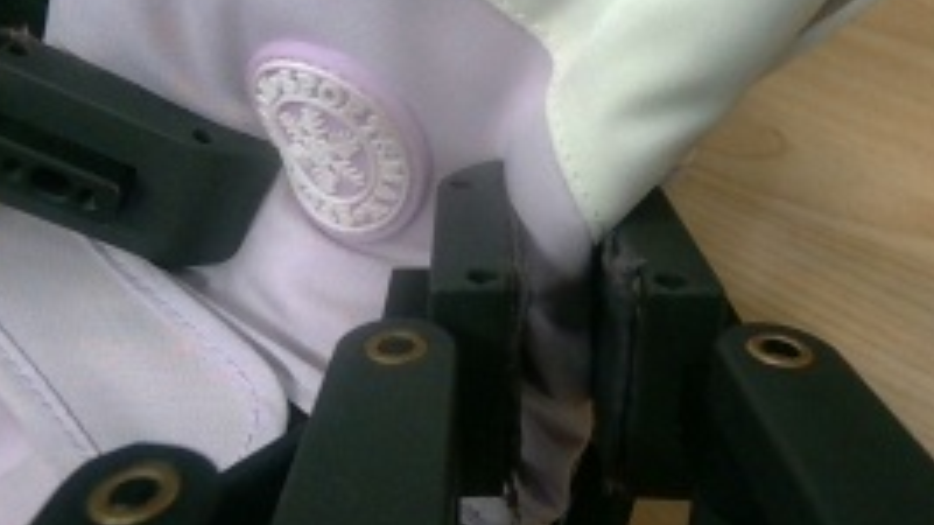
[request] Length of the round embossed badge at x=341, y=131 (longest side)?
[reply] 2.5 centimeters.
